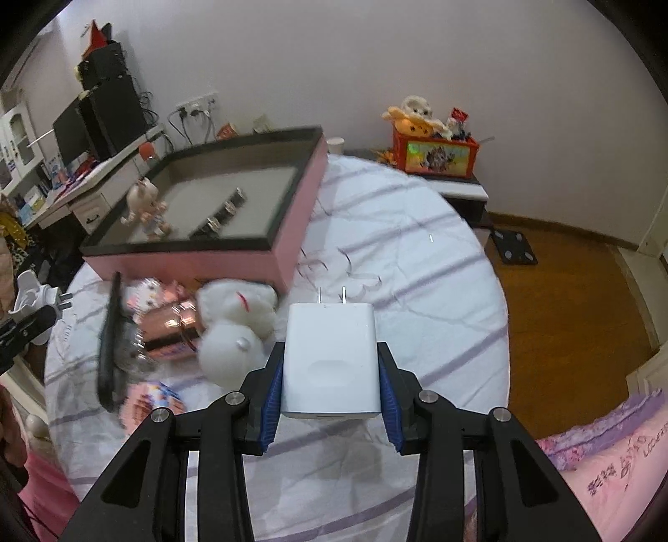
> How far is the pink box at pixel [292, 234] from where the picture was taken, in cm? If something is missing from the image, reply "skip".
roughly 21.5 centimetres
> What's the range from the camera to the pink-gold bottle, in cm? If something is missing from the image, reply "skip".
roughly 15.6 centimetres
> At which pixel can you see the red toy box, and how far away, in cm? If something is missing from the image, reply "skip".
[434, 154], 83.0 centimetres
